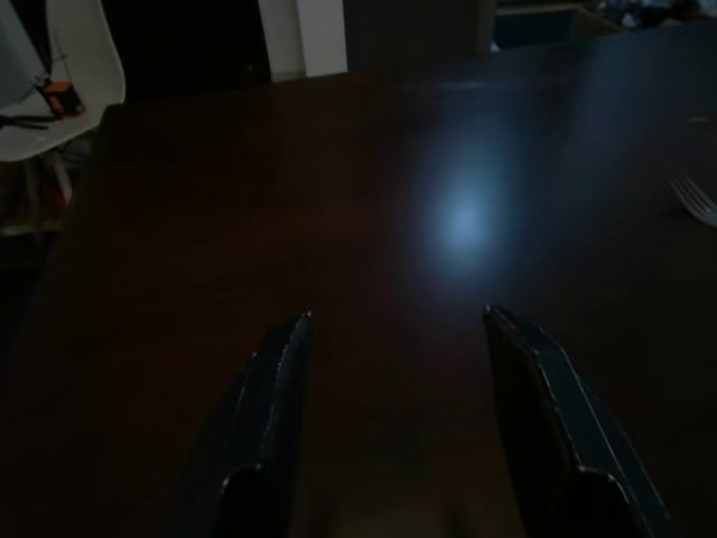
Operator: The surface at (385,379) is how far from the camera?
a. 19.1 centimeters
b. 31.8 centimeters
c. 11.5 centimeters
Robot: a
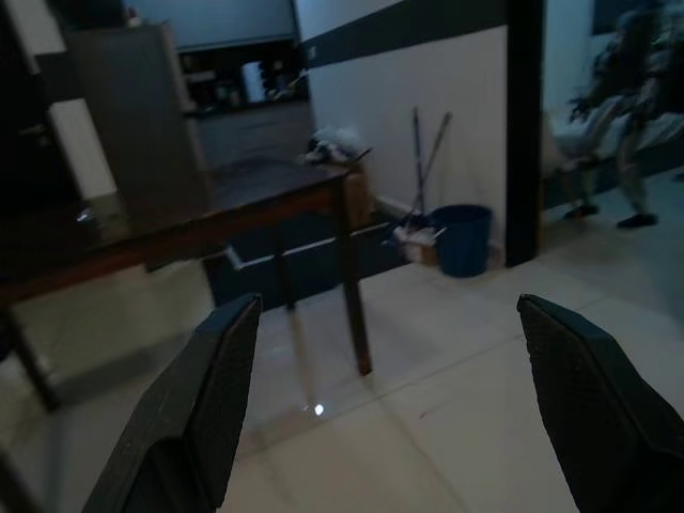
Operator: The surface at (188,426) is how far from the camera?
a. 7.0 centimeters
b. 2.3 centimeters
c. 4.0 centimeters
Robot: a
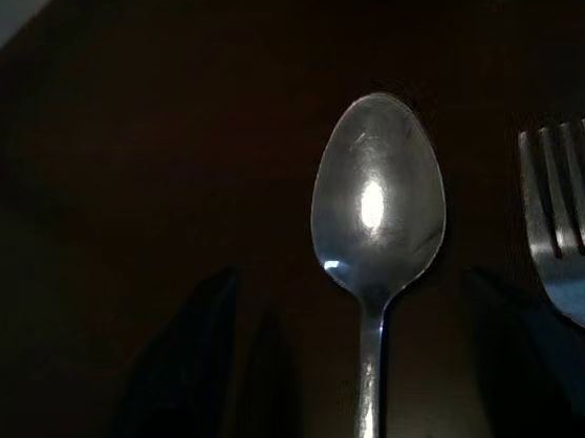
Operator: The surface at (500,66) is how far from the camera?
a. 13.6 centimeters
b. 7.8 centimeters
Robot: a
